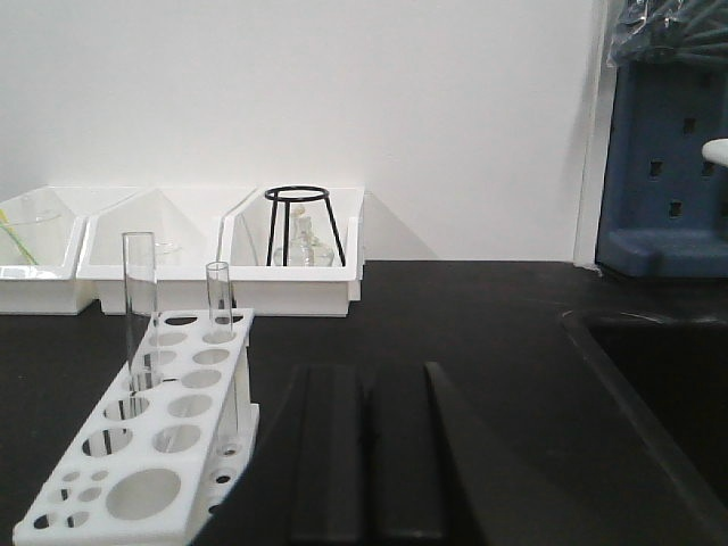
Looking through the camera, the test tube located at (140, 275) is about 325 mm away.
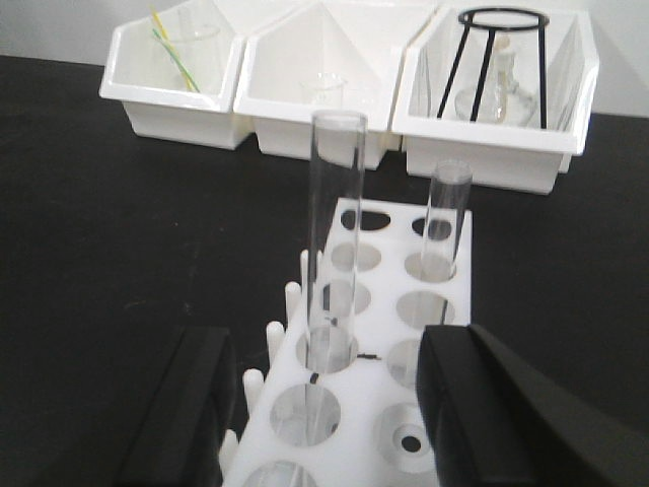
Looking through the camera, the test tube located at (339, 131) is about 153 mm away.
